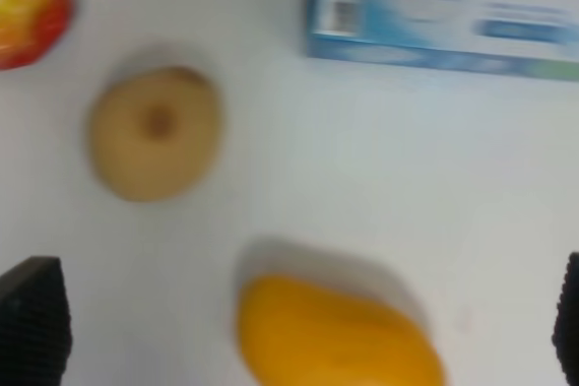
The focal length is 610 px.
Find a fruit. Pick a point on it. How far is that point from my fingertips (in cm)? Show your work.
Where the fingertips would meet: at (328, 303), depth ≈ 12.0 cm
Fruit: at (308, 334), depth ≈ 28.7 cm
Forward = object depth - fingertip depth = 28.7 - 12.0 = 16.7 cm
Right of the fingertips ≈ -0.3 cm
Down from the fingertips ≈ 5.7 cm
Straight-line distance = √(forward² + right² + down²) = √(16.7² + (-0.3)² + 5.7²) = 17.6 cm
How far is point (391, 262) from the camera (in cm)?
34.4
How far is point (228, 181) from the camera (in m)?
0.344
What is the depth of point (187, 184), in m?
0.314
